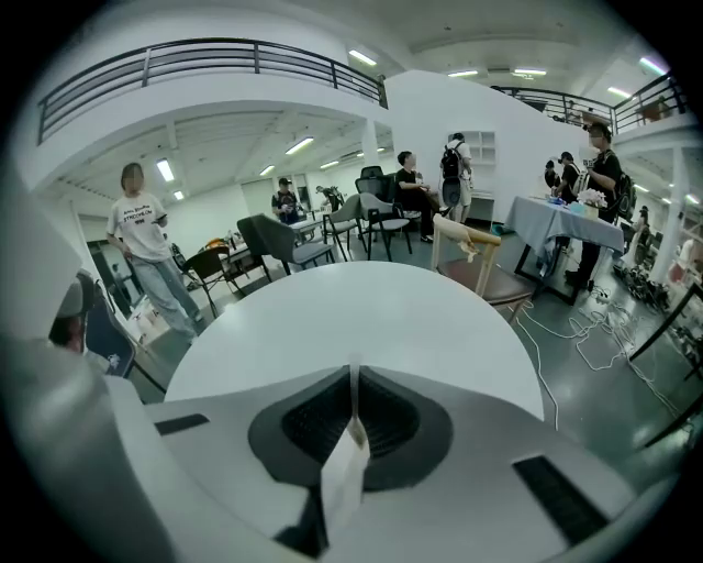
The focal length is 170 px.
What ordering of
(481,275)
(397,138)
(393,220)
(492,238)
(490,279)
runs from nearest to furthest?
(492,238)
(481,275)
(490,279)
(393,220)
(397,138)

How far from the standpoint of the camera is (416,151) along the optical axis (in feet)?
10.326

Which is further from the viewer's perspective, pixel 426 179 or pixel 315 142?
pixel 315 142

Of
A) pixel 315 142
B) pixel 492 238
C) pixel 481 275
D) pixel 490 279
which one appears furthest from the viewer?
pixel 315 142

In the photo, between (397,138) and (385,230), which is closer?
(385,230)

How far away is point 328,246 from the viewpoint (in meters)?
1.430

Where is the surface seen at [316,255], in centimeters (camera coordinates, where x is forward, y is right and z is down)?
(132.7, -30.8, -23.8)

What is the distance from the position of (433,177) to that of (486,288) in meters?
3.753

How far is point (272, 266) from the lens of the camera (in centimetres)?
251.5

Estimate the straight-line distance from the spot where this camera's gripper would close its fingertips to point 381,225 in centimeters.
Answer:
171.5

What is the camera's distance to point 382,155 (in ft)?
19.045

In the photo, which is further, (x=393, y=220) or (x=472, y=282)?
(x=393, y=220)

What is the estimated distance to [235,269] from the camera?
2.127 metres

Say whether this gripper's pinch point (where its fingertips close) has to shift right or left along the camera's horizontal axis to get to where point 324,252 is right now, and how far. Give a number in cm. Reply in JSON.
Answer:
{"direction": "left", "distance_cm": 25.0}

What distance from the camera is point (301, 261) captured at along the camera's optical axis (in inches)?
48.21

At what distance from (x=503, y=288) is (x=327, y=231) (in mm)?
1874

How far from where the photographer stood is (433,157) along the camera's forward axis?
2976 mm

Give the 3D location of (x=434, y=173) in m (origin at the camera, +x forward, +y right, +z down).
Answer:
(3.133, 1.801, -2.523)

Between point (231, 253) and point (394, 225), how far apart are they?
2021 mm

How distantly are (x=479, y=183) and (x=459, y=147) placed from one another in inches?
50.54

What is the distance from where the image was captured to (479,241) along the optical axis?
1.426ft

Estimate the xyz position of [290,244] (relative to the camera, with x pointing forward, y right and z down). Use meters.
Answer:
(1.115, -0.453, -0.284)

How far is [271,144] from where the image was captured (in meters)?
3.442

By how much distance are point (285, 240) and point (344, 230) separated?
3.462 ft

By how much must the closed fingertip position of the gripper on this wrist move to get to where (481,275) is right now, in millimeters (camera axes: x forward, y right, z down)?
(372, 433, -85)

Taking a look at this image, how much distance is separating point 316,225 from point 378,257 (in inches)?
49.97
